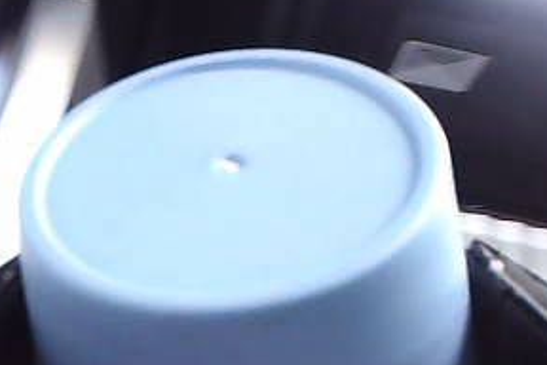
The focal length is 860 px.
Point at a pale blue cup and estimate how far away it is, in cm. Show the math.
Location: (240, 213)
Opposite edges: (38, 349), (468, 286)
Size in the image = √((468 - 38)² + (349 - 286)²) = 435 px
Physical size ≈ 5.3 cm
Distance from the camera = focal length · physical size / size in the image = 860 · 5.3 / 435 = 10.5 cm
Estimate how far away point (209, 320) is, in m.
0.089
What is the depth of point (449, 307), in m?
0.103
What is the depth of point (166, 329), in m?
0.090
